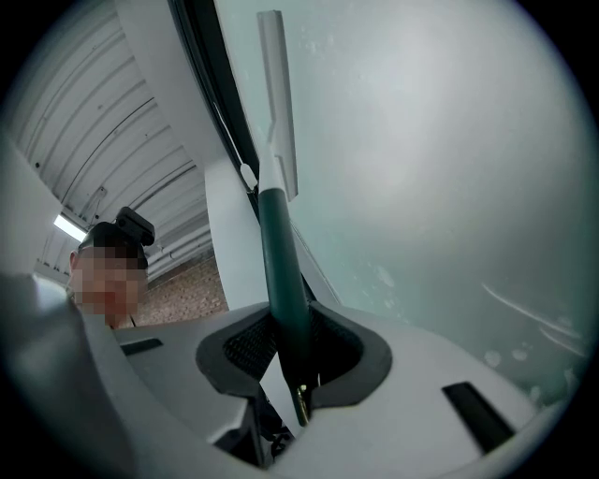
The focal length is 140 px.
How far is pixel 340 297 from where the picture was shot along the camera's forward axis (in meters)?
0.35

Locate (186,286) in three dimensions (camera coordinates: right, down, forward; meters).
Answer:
(-1.590, 0.721, 1.660)

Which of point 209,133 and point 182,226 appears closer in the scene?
point 209,133

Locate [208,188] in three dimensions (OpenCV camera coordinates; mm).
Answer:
(-567, -304, 786)

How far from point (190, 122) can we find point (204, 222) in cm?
133.5

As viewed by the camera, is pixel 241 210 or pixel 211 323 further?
pixel 241 210

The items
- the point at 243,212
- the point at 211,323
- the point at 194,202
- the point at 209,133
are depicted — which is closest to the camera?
the point at 211,323

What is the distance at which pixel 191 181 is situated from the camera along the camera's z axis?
4.353ft

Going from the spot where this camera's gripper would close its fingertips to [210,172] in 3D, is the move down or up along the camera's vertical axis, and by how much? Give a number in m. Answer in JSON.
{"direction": "up", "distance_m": 0.510}

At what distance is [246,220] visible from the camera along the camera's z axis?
0.63 metres

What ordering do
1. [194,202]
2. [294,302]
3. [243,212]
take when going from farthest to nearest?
1. [194,202]
2. [243,212]
3. [294,302]

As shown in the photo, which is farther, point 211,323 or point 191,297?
point 191,297

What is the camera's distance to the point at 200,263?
1809 mm

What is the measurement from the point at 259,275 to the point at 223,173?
29.13 inches

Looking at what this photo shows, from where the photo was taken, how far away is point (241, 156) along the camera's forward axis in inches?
18.43

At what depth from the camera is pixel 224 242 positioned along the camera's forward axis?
23.35 inches

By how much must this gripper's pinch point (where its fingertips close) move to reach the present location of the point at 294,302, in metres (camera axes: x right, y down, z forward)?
(0.005, -0.010, -0.021)

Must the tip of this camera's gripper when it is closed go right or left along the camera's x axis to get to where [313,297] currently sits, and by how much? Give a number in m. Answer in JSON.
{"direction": "right", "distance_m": 0.052}

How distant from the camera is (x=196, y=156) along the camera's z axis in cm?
100.6

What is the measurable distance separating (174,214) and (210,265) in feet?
2.75

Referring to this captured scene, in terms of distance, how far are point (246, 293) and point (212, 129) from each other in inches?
47.64

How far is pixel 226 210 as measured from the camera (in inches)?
26.71

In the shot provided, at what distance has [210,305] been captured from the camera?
5.044 feet

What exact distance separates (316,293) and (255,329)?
356 millimetres

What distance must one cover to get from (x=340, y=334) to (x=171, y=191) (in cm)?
198.0

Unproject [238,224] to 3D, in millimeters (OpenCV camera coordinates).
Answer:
(-277, -57, 628)

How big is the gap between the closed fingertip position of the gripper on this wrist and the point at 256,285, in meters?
0.43
